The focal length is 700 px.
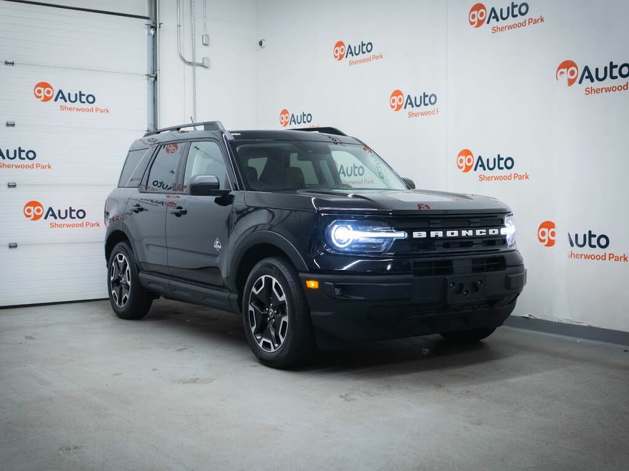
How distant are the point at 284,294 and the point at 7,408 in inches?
77.1

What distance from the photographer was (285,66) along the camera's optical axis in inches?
423

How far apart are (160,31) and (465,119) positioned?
4901 millimetres

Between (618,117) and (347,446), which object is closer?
(347,446)

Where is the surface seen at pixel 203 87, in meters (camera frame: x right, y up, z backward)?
(-1.72, 2.29, -10.75)

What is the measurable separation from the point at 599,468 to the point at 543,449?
297 mm

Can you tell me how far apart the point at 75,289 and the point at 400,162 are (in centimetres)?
463

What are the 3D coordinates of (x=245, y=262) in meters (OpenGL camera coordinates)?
(-0.56, -0.22, -5.61)

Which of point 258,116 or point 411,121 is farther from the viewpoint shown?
point 258,116

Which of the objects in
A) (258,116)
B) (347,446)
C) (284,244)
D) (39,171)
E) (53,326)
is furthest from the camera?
(258,116)

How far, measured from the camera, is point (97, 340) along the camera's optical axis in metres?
6.57

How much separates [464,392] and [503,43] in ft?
13.6

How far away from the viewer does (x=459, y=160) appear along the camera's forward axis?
7777 mm

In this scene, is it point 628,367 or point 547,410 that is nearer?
point 547,410

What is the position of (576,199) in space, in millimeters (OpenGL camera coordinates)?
(2496, 342, -6633)

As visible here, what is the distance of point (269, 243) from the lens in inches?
208

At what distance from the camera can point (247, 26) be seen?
11211 millimetres

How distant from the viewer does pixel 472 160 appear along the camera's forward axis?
25.1ft

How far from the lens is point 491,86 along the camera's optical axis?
24.3ft

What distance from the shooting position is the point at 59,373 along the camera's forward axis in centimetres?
525

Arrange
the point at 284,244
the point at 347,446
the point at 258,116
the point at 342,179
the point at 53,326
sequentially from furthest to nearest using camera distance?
the point at 258,116 > the point at 53,326 > the point at 342,179 > the point at 284,244 > the point at 347,446

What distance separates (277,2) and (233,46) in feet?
3.25

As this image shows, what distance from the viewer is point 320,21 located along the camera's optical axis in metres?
10.1
